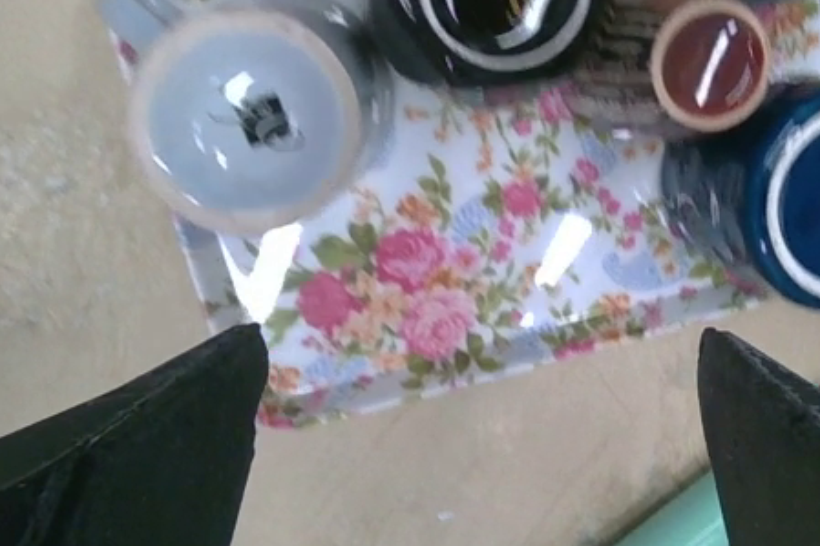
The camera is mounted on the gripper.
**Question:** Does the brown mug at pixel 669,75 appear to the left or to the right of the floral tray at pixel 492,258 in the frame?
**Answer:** right

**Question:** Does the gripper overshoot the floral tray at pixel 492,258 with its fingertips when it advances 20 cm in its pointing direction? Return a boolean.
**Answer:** true

